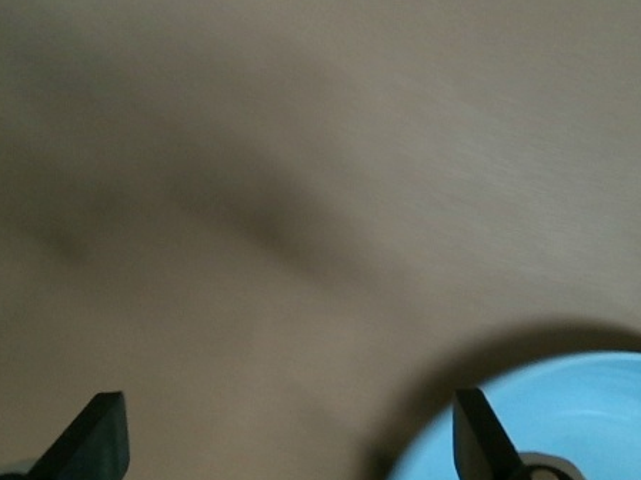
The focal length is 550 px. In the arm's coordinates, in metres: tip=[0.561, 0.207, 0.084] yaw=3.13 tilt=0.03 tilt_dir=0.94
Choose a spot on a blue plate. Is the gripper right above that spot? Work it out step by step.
Blue plate: pixel (627, 415)
Where the gripper would land: (304, 299)
Offset right in the picture ~ 0.150 m
Offset up in the picture ~ -0.057 m
Picture right, in the arm's axes = (cos(yaw), sin(yaw)) = (cos(3.13), sin(3.13)) = (-1.000, 0.012)
Picture up, in the arm's axes = (-sin(yaw), cos(yaw)) = (-0.012, -1.000)
Move = offset right * picture right + offset up * picture up = 0.150 * (-1.000, 0.012) + (-0.057) * (-0.012, -1.000) = (-0.149, 0.059) m
New position = tip + move = (0.561, 0.207) + (-0.149, 0.059) = (0.412, 0.266) m
Length of the move = sqrt((-0.149)**2 + 0.059**2) = 0.160 m
Lined up (within 0.02 m)? 0.160 >= 0.02, so no
